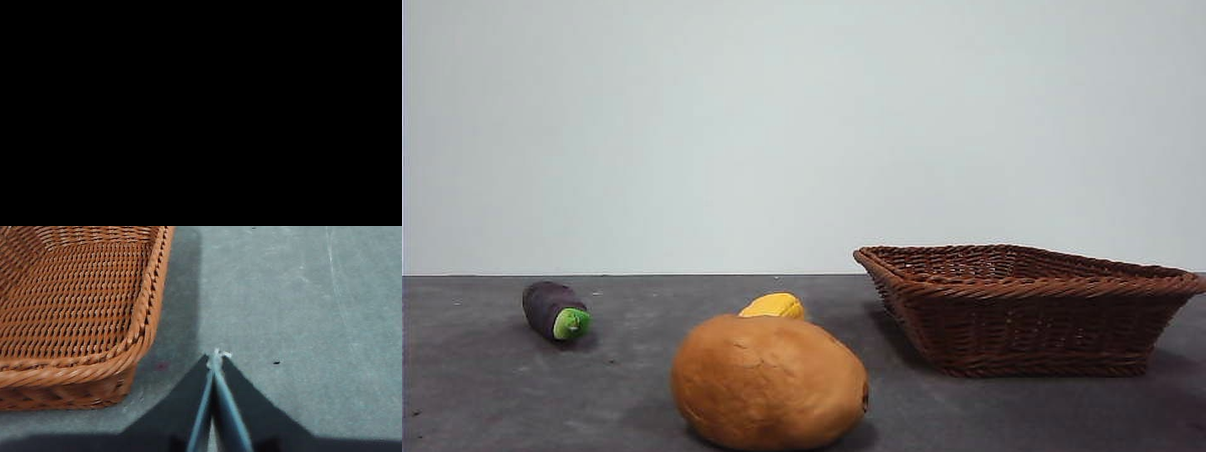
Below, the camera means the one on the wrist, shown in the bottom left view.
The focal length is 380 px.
Query: Please report the left/right offset of the basket at x=61, y=299 from the gripper. Use cm. Roughly is fine. Just the number. Positive means right.
Result: -15
Query: The basket at x=61, y=299 — how far ahead of the fingertips along the approach axis, in cm? Roughly is fine. Just the number.
Result: 21
